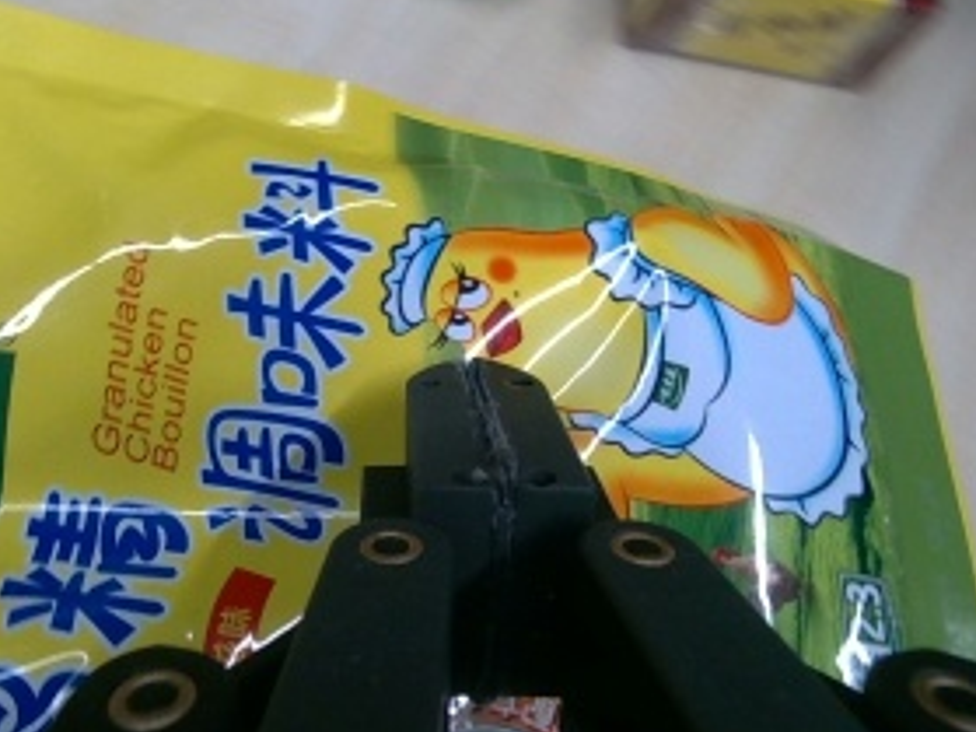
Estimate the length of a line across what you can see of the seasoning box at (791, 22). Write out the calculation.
Physical span ≈ 5.9 cm
Endpoints: (627, 22), (921, 22)
Span in the image = 921 - 627 = 294 px
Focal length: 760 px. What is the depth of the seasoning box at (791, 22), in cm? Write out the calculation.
Distance from the camera = focal length · physical span / span in the image = 760 · 5.9 / 294 = 15.3 cm
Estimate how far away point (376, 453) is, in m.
0.093
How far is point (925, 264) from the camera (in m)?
0.156
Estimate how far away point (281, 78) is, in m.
0.128
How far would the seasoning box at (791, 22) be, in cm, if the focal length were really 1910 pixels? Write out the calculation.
Distance from the camera = focal length · physical span / span in the image = 1910 · 5.9 / 294 = 38.3 cm
